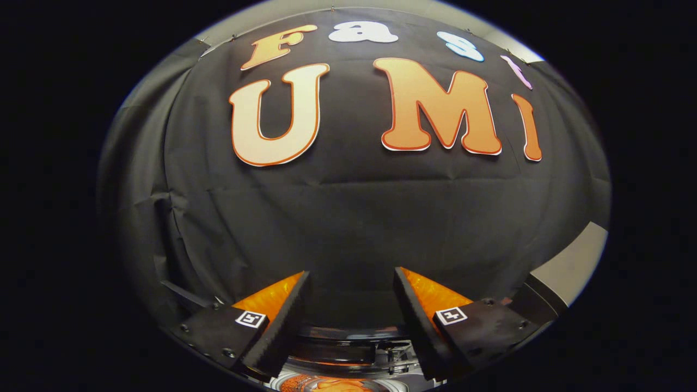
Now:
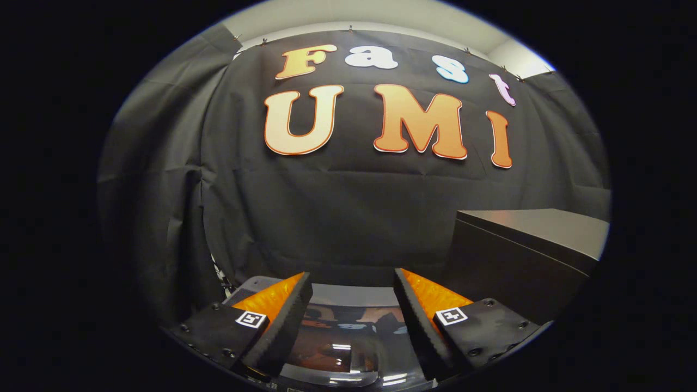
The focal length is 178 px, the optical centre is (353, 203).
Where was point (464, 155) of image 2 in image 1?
[498, 150]
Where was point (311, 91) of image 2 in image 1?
[285, 76]
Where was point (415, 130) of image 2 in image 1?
[437, 118]
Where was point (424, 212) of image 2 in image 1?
[452, 229]
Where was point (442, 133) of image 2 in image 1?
[472, 121]
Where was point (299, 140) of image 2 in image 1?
[275, 144]
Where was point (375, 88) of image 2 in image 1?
[375, 63]
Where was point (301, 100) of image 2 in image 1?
[273, 90]
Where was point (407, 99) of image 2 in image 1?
[420, 76]
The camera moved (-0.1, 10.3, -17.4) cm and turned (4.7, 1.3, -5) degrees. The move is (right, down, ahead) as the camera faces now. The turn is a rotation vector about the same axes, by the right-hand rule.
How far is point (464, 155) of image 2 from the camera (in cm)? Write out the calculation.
Match in image 1: (498, 150)
Lens distortion: too large to triangulate
Depth by eye ≈ 57.1 cm
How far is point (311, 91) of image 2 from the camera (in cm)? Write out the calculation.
Match in image 1: (285, 76)
Lens distortion: too large to triangulate
Depth by eye ≈ 56.2 cm
